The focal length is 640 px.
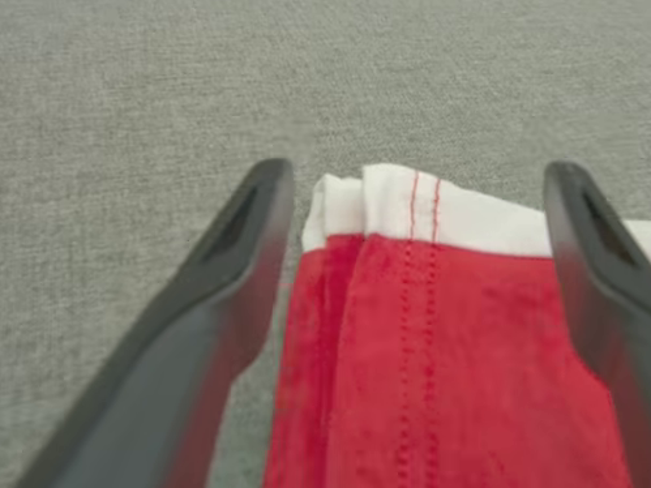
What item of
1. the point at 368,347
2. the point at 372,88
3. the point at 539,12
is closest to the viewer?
the point at 368,347

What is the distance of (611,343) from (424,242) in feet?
0.201

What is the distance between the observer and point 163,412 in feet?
0.230

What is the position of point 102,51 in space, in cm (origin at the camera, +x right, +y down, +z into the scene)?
(-6.7, -5.8, 19.4)

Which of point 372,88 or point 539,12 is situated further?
point 539,12

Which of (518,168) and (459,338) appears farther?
(518,168)

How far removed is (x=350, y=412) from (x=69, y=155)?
95 millimetres

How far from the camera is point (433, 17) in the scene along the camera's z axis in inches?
9.05

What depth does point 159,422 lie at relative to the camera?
69mm

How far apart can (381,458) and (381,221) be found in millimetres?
49

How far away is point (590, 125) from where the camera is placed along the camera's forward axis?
0.623 feet

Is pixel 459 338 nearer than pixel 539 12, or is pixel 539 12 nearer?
pixel 459 338

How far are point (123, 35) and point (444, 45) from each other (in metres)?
0.107

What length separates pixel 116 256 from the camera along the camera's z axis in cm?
14.3

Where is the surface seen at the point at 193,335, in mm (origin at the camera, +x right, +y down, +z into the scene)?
(-15, 10, 76)

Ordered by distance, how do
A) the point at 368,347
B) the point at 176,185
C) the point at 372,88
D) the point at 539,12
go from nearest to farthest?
the point at 368,347
the point at 176,185
the point at 372,88
the point at 539,12

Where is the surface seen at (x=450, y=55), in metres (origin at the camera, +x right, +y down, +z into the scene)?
(0.043, -0.065, 0.212)

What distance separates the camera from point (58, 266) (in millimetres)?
140

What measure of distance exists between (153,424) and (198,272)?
21mm

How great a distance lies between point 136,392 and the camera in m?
0.070

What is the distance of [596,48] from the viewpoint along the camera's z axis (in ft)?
0.742

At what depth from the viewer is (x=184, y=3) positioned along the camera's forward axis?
0.713ft
